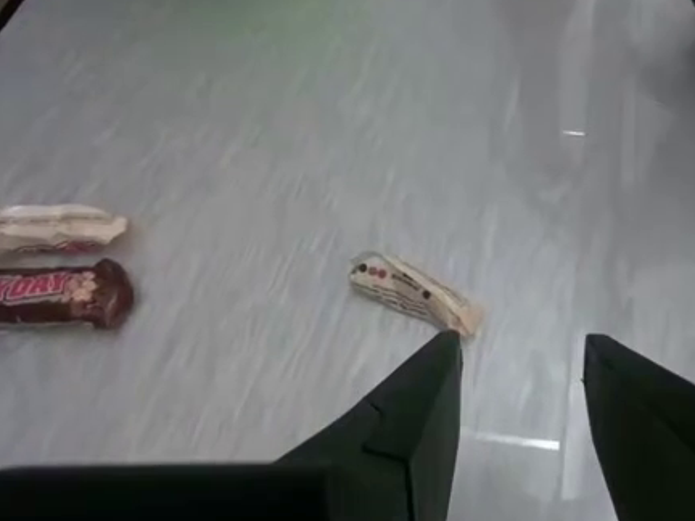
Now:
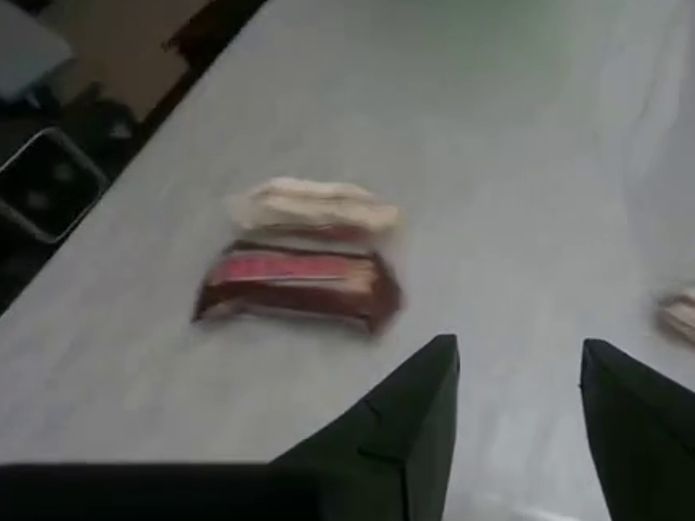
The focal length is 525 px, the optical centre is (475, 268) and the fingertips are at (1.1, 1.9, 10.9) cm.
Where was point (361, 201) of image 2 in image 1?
[88, 218]
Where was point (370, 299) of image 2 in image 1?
[97, 304]
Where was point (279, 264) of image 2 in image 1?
[12, 286]
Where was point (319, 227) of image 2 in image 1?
[56, 245]
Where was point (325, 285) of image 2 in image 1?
[53, 299]
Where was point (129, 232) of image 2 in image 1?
out of view
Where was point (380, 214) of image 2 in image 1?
[109, 226]
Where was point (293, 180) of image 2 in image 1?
[23, 207]
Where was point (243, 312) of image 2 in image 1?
out of view
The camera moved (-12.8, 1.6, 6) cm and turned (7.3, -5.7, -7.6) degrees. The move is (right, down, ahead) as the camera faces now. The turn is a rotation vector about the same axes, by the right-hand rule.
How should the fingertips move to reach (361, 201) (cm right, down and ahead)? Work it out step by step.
In image 1: (88, 218)
Lens distortion: small
Without the rotation = (88, 218) rotated by (-7.3, 5.7, 7.6) degrees = (171, 242)
Shift in x = 171 - 361 = -190 px
Pixels from centre = 171 - 475 = -304 px
Depth = (focal length * move right - pixels from centre * move ahead) / shift = (525 * (-12.8) - (-304) * 6) / (-190) = (-6720 - (-1824)) / (-190) = -4896 / (-190) = 25.8 cm
Right of the camera = (x - centre x) * depth / focal length = (361 - 475) * 25.8 / 525 = -5.6 cm
Down from the camera = (y - centre y) * depth / focal length = (201 - 268) * 25.8 / 525 = -3.3 cm
From the fingertips = (right, down, depth) - fingertips = (-5.6, -3.3, 25.8) - (1.1, 1.9, 10.9) = (-6.7, -5.2, 14.9) cm
Between the fingers? no
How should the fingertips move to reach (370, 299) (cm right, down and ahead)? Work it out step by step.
In image 1: (97, 304)
Lens distortion: small
Without the rotation = (97, 304) rotated by (-7.3, 5.7, 7.6) degrees = (162, 323)
Shift in x = 162 - 370 = -208 px
Pixels from centre = 162 - 475 = -313 px
Depth = (focal length * move right - pixels from centre * move ahead) / shift = (525 * (-12.8) - (-313) * 6) / (-208) = (-6720 - (-1878)) / (-208) = -4842 / (-208) = 23.3 cm
Right of the camera = (x - centre x) * depth / focal length = (370 - 475) * 23.3 / 525 = -4.7 cm
Down from the camera = (y - centre y) * depth / focal length = (299 - 268) * 23.3 / 525 = 1.4 cm
From the fingertips = (right, down, depth) - fingertips = (-4.7, 1.4, 23.3) - (1.1, 1.9, 10.9) = (-5.8, -0.5, 12.4) cm
Between the fingers? no
